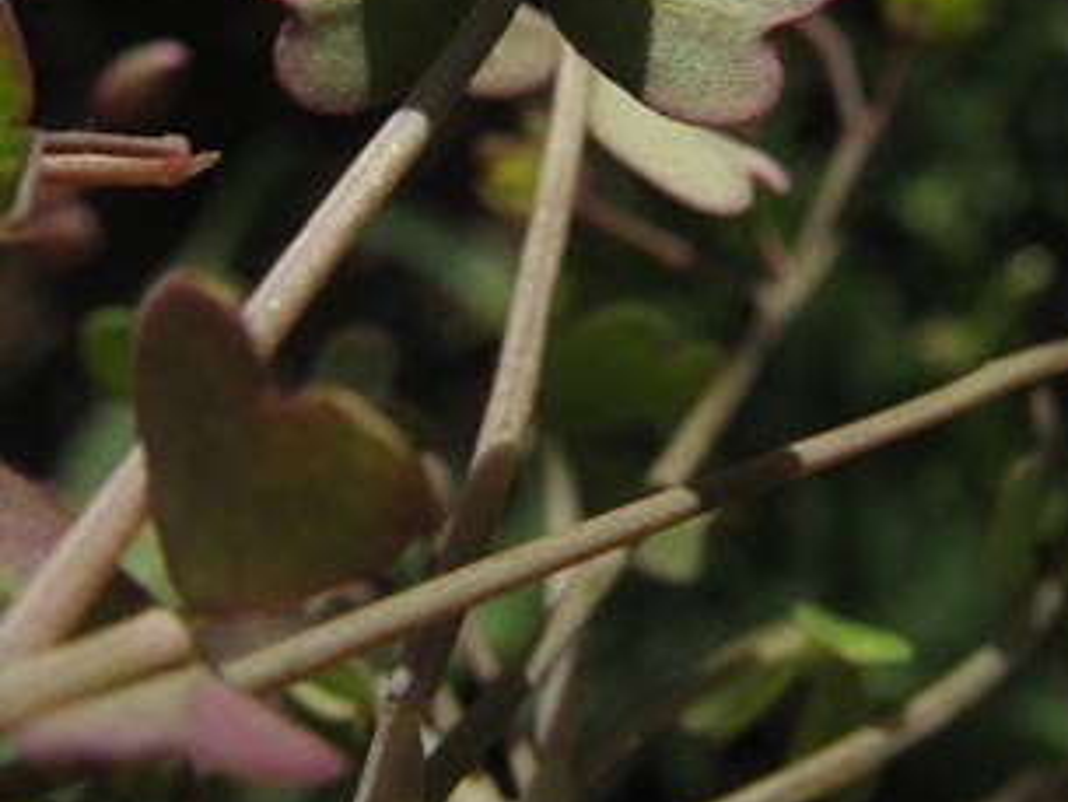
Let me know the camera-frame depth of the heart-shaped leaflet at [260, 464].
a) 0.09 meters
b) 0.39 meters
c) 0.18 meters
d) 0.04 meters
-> a) 0.09 meters
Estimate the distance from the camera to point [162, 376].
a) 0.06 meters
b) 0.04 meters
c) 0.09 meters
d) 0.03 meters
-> c) 0.09 meters
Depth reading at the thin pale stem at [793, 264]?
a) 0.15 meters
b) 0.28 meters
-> a) 0.15 meters
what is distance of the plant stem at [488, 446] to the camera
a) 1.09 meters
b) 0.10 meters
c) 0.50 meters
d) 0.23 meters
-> b) 0.10 meters
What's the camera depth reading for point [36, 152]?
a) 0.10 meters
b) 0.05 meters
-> a) 0.10 meters
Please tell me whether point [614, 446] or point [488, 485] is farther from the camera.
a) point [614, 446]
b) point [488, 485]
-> a) point [614, 446]
